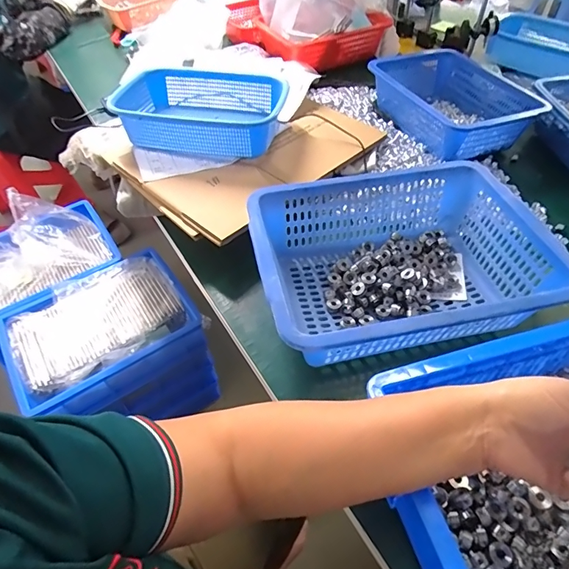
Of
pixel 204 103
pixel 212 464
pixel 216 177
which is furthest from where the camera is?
pixel 204 103

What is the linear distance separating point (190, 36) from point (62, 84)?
113.2 cm

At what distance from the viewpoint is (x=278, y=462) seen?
12.56 inches

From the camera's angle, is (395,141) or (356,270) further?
(395,141)

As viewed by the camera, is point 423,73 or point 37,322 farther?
point 37,322

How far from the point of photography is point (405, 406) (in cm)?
33.1

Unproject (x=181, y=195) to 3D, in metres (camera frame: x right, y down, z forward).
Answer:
(-0.165, -0.143, 0.663)

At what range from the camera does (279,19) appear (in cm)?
102.8

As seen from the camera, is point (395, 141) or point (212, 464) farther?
point (395, 141)

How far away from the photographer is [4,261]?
3.776 feet

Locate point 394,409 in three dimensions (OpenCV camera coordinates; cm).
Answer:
(8.8, 9.9, 33.0)

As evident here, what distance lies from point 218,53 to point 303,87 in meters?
0.334

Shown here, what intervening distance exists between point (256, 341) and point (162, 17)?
105.6cm

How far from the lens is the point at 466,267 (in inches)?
24.58

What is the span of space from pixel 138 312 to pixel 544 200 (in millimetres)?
899

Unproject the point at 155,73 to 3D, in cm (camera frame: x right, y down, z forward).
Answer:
(-25.3, -41.3, 81.2)

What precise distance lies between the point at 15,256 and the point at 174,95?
26.65 inches

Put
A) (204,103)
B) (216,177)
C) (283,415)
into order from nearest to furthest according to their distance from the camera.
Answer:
(283,415) → (216,177) → (204,103)

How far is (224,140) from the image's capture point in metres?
0.694

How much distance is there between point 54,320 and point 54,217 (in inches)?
14.15

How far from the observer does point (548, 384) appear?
0.986 feet

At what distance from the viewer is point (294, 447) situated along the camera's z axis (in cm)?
32.2

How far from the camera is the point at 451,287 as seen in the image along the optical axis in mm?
601
